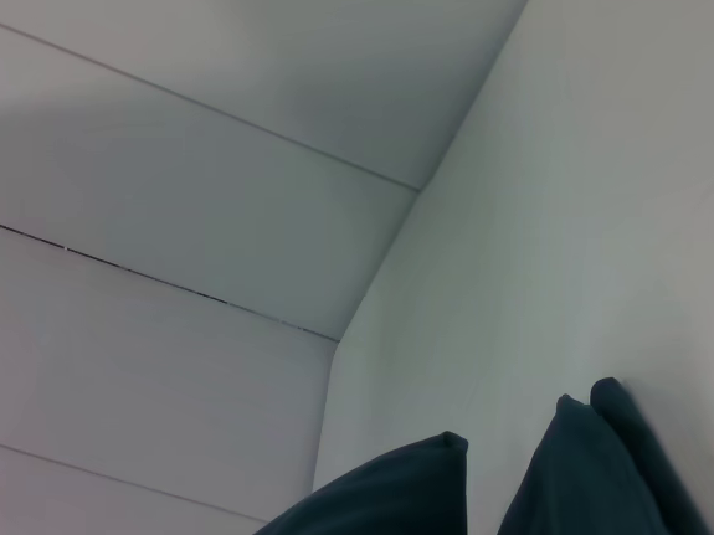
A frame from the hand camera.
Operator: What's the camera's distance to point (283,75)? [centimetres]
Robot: 103.9 cm
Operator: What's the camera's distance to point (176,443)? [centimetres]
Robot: 112.7 cm
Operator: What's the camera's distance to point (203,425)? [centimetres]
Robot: 116.5 cm
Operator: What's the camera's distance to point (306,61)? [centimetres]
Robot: 102.5 cm
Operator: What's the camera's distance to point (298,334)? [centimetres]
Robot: 136.7 cm
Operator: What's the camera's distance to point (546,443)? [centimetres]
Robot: 46.2 cm
